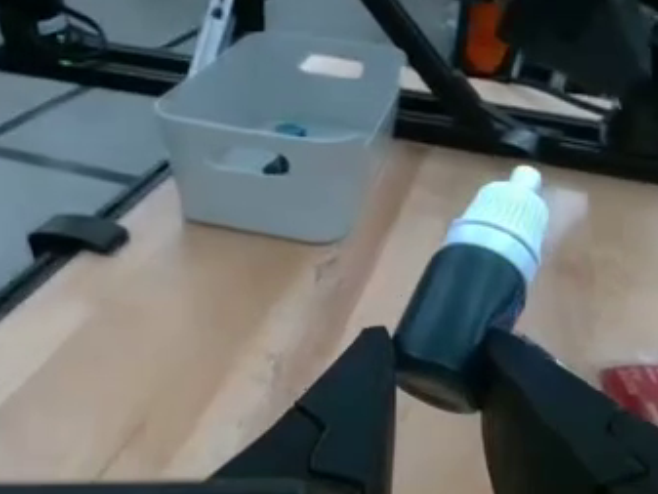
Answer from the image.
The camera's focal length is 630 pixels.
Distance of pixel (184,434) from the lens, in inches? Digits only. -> 12
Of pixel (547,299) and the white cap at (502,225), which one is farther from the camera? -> pixel (547,299)
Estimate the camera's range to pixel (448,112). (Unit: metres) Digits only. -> 0.56
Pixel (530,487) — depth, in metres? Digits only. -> 0.08
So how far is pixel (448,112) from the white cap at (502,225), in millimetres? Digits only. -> 467
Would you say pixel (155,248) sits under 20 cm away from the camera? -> No.
